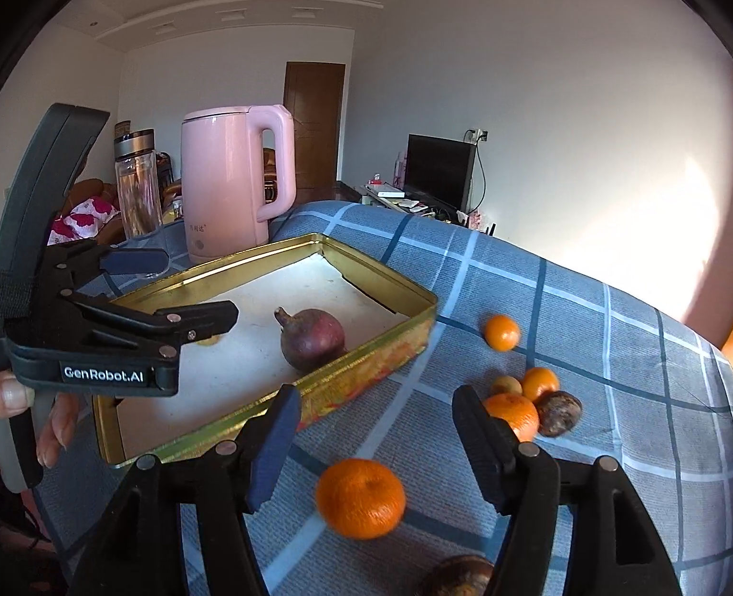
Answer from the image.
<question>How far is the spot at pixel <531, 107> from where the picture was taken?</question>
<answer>Maybe 1.145 meters.</answer>
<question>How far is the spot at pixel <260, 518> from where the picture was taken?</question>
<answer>Maybe 0.127 meters.</answer>
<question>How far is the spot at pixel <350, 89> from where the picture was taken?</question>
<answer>Maybe 3.498 meters.</answer>
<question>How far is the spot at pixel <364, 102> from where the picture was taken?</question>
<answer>Maybe 3.131 meters.</answer>
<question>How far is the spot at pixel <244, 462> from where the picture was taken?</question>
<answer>Maybe 0.067 meters.</answer>
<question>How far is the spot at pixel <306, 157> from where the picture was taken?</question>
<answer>Maybe 3.947 meters.</answer>
